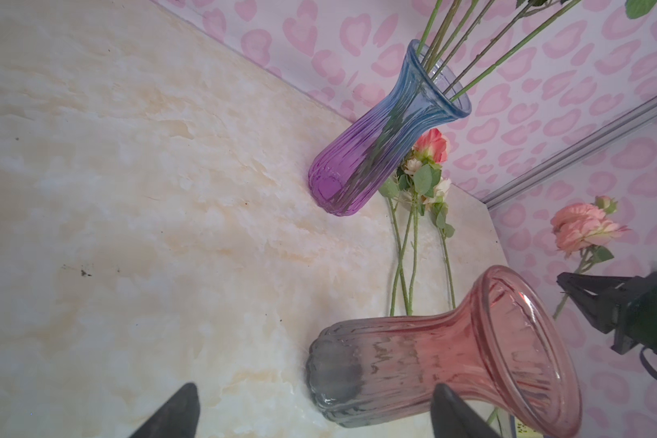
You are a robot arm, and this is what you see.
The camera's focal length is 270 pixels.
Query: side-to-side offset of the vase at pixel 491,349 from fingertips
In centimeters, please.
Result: Right 10.3 cm
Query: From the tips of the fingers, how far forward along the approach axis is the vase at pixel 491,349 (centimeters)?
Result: 5.0 cm
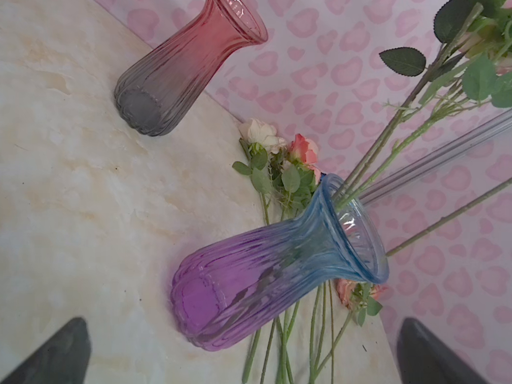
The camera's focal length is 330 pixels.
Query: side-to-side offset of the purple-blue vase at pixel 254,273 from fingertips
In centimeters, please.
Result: Right 1.7 cm
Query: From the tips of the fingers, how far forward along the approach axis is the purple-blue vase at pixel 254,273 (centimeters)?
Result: 17.9 cm
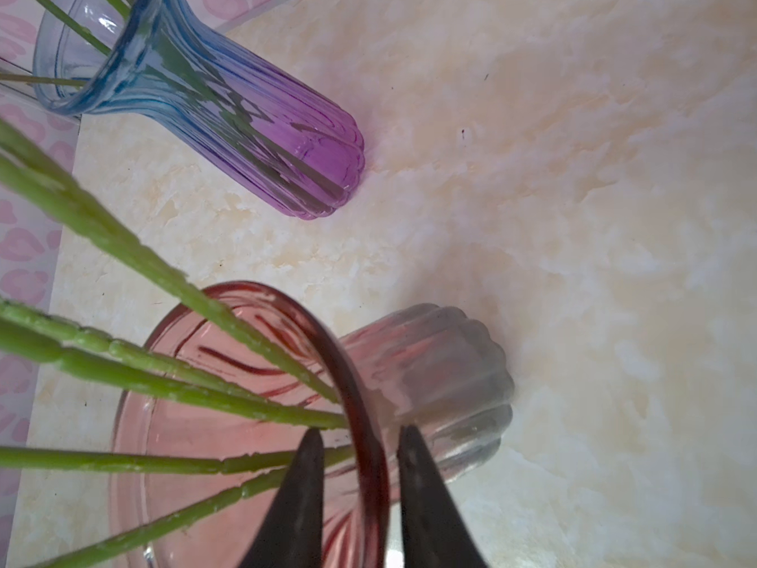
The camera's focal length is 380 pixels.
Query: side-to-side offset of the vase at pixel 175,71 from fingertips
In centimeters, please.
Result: Left 9.3 cm
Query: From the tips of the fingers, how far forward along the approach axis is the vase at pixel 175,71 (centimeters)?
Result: 15.3 cm
